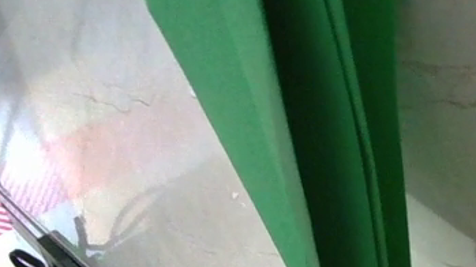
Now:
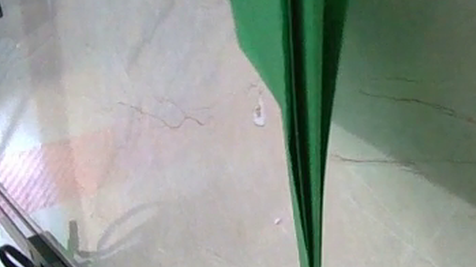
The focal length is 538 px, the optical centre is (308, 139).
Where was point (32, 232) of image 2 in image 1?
[41, 233]
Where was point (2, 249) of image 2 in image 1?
[12, 254]
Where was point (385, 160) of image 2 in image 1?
hidden
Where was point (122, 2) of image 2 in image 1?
out of view
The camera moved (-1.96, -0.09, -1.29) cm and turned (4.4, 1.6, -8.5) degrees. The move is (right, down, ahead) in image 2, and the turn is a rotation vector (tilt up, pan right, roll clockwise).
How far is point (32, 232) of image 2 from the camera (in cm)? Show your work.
Same point in image 1: (41, 233)
Lens distortion: small
Corrected for the turn = (41, 233) rotated by (-4.4, -1.6, 8.5) degrees = (4, 235)
Disparity in x = 4 - 32 = -28 px
Pixels from centre = 4 - 308 = -304 px
Depth = (focal length × move right - pixels from centre × move ahead) / disparity = (538 × (-1.96) - (-304) × (-1.29)) / (-28) = (-1054.48 - 392.16) / (-28) = -1446.64 / (-28) = 51.7 cm
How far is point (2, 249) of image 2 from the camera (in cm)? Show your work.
Same point in image 1: (12, 254)
Lens distortion: small
Corrected for the turn = (12, 254) rotated by (-4.4, -1.6, 8.5) degrees = (-30, 252)
Disparity in x = -30 - 2 = -32 px
Pixels from centre = -30 - 308 = -338 px
Depth = (focal length × move right - pixels from centre × move ahead) / disparity = (538 × (-1.96) - (-338) × (-1.29)) / (-32) = (-1054.48 - 436.02) / (-32) = -1490.5 / (-32) = 46.6 cm
